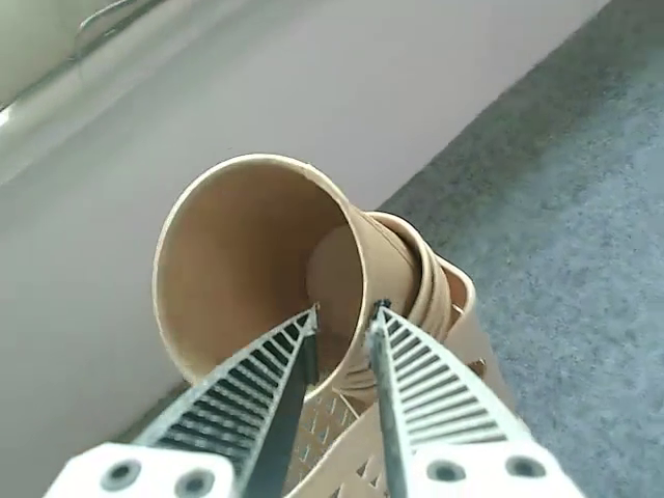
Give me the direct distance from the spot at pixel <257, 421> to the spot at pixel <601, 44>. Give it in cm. 57.3 centimetres
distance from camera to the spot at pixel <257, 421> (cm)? 9.1 centimetres
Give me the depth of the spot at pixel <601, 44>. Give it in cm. 50.5 centimetres
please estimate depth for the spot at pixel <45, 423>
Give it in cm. 41.8 centimetres
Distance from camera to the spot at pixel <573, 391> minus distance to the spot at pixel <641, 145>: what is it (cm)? -9.7 centimetres
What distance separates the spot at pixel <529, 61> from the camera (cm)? 52.4 centimetres
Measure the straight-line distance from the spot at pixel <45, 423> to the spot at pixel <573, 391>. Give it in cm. 43.1 centimetres
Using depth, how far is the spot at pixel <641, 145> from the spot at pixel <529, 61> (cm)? 18.1 centimetres
